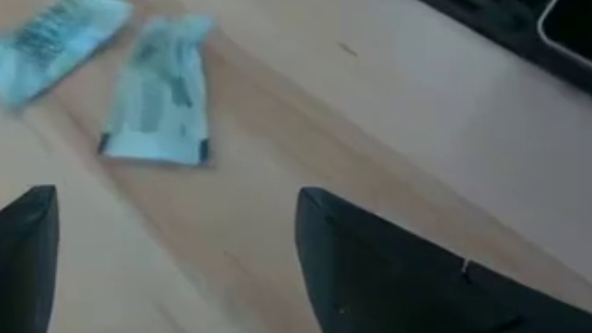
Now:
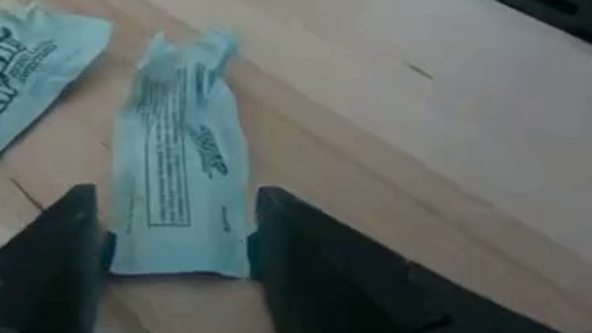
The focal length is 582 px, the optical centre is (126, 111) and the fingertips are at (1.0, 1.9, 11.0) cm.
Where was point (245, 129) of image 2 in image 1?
[207, 80]
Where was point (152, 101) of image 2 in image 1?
[147, 58]
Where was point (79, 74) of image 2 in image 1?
[108, 37]
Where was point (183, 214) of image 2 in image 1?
[154, 125]
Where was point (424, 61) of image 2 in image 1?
[354, 43]
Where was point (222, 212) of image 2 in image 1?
[182, 126]
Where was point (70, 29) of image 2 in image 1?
[104, 7]
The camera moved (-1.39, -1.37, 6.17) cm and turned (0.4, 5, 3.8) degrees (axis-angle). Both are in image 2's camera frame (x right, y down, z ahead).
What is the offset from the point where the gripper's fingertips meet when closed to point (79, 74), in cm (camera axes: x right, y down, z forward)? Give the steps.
Same point in image 1: (108, 37)
Lens distortion: small
Corrected for the turn = (108, 37) rotated by (-0.4, -5, -3.8) degrees = (52, 44)
Disparity in y = 44 - 74 = -30 px
Pixels from centre = 44 - 111 = -67 px
Depth = (focal length * move down - pixels from centre * move ahead) / disparity = (582 * (-1.37) - (-67) * 6.17) / (-30) = (-797.34 - (-413.39)) / (-30) = -383.95 / (-30) = 12.8 cm
Right of the camera = (x - centre x) * depth / focal length = (79 - 126) * 12.8 / 582 = -1.0 cm
Down from the camera = (y - centre y) * depth / focal length = (74 - 111) * 12.8 / 582 = -0.8 cm
Offset = (right, down, depth) - fingertips = (-1.0, -0.8, 12.8) - (1.0, 1.9, 11.0) = (-2.0, -2.7, 1.8) cm
Between the fingers? no
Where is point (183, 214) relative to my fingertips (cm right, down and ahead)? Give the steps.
Same point in image 1: (154, 125)
Lens distortion: small
Corrected for the turn = (154, 125) rotated by (-0.4, -5, -3.8) degrees = (104, 129)
Disparity in y = 129 - 214 = -85 px
Pixels from centre = 129 - 111 = 18 px
Depth = (focal length * move down - pixels from centre * move ahead) / disparity = (582 * (-1.37) - 18 * 6.17) / (-85) = (-797.34 - 111.06) / (-85) = -908.4 / (-85) = 10.7 cm
Right of the camera = (x - centre x) * depth / focal length = (183 - 126) * 10.7 / 582 = 1.0 cm
Down from the camera = (y - centre y) * depth / focal length = (214 - 111) * 10.7 / 582 = 1.9 cm
Offset = (right, down, depth) - fingertips = (1.0, 1.9, 10.7) - (1.0, 1.9, 11.0) = (0.0, 0.0, -0.3) cm
Between the fingers? yes
